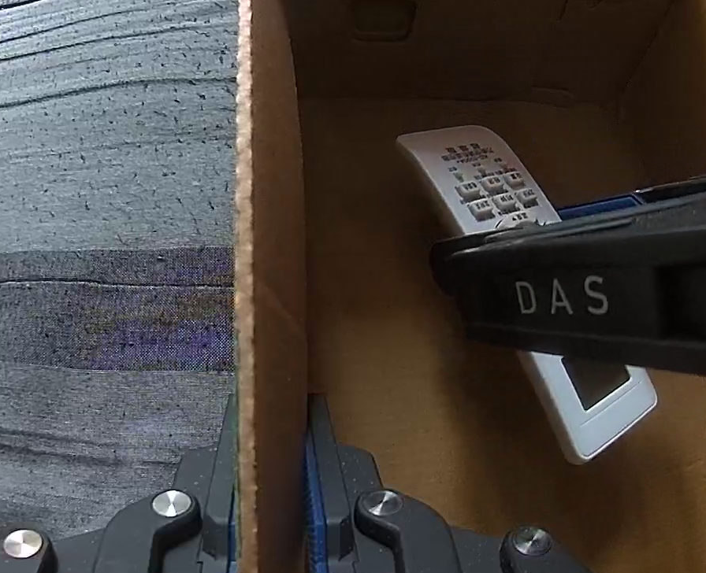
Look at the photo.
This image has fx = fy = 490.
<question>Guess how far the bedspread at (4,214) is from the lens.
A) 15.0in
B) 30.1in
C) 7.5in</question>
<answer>C</answer>
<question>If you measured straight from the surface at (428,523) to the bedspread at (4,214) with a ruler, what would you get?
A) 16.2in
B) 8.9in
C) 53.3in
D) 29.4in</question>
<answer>B</answer>
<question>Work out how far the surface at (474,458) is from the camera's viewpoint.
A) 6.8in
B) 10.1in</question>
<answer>A</answer>
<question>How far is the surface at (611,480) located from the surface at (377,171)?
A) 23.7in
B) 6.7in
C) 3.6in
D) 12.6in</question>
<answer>B</answer>
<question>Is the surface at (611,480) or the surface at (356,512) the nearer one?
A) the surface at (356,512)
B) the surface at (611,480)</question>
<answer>A</answer>
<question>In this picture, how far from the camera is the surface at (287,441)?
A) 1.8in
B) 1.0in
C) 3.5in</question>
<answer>C</answer>
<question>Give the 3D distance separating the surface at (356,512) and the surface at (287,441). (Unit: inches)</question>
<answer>0.7in</answer>
